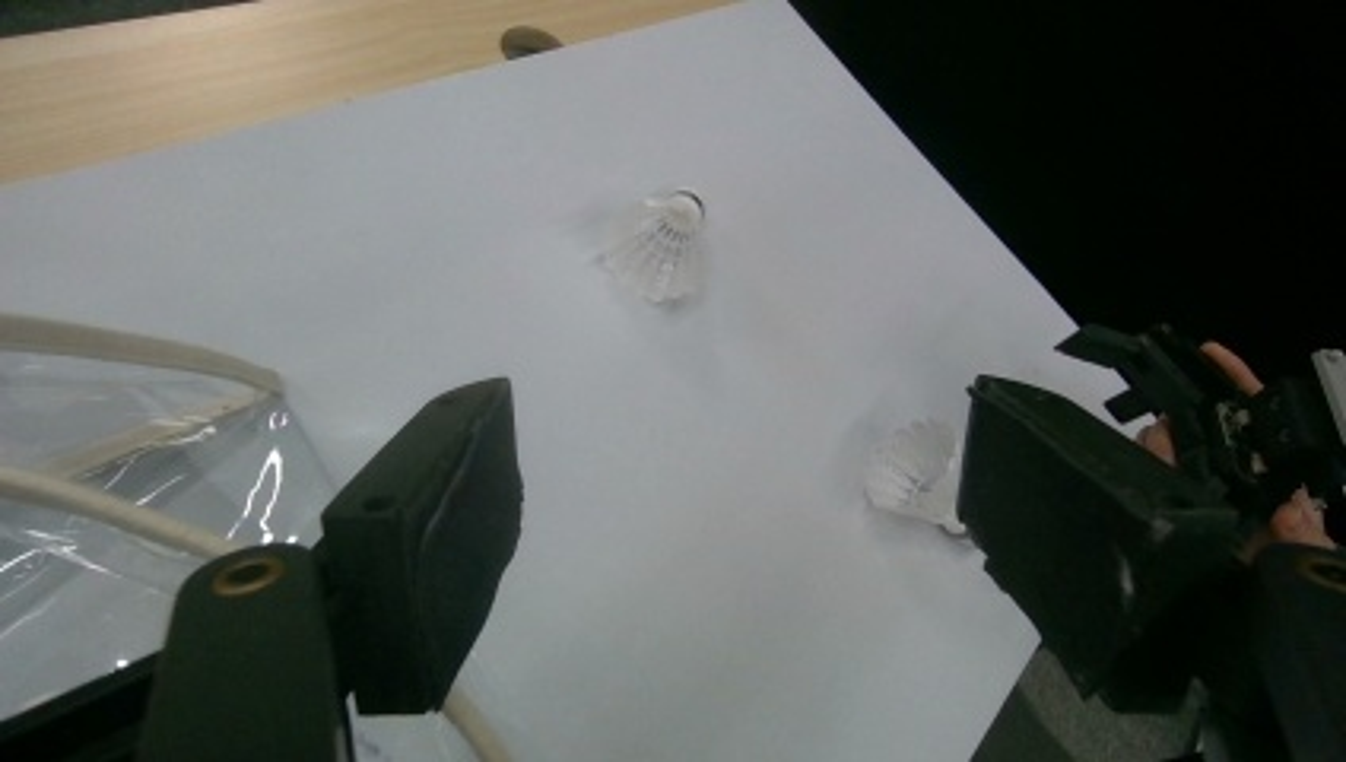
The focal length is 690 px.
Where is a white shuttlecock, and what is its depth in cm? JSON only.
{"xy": [652, 261], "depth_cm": 42.4}
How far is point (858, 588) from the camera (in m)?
0.384
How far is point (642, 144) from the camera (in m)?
0.465
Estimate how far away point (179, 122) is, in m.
0.357
